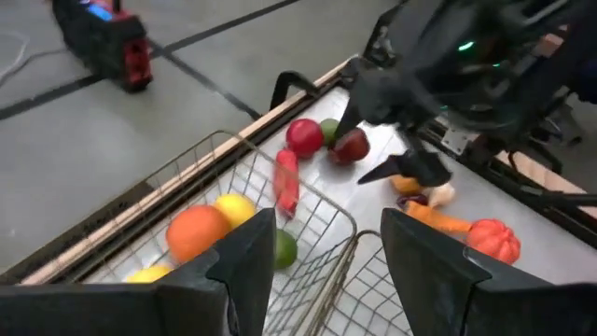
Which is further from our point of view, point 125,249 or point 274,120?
point 274,120

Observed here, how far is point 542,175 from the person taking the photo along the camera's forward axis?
0.723 metres

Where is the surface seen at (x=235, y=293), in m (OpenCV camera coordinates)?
(-0.014, 0.025, 0.062)

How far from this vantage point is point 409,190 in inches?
21.86

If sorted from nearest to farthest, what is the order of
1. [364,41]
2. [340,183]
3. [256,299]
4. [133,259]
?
[256,299] → [133,259] → [340,183] → [364,41]

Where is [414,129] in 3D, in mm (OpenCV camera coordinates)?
(123, -46, 329)

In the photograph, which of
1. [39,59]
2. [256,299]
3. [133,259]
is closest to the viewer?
[256,299]

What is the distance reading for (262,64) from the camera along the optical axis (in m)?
2.185

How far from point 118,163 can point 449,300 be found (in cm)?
162.3

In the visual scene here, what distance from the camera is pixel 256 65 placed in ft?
7.116

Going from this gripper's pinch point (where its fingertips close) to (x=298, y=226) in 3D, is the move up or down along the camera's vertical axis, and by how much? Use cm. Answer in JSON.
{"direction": "down", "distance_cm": 6.9}

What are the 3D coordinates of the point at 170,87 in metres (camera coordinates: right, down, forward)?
(-0.793, -0.506, 1.816)

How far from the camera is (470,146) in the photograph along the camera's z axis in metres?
0.669

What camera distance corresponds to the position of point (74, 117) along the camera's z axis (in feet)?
4.972

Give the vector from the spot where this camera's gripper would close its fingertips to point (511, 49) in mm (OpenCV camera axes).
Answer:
(166, -121, 141)

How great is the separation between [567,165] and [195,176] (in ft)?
9.595

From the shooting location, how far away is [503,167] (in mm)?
682

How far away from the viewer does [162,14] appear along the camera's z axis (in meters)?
2.264

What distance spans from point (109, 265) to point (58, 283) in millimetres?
51

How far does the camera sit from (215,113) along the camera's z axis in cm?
178.0

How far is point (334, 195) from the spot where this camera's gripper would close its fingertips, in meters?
0.432

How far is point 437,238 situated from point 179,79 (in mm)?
2051

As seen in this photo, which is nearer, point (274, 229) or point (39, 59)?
point (274, 229)

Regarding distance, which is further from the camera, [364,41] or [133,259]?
[364,41]

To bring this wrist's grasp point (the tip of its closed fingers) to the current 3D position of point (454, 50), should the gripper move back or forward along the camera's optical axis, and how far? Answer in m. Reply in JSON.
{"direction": "forward", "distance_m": 0.119}

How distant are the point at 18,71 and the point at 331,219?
2.002 m

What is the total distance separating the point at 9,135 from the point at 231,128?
39.56 inches
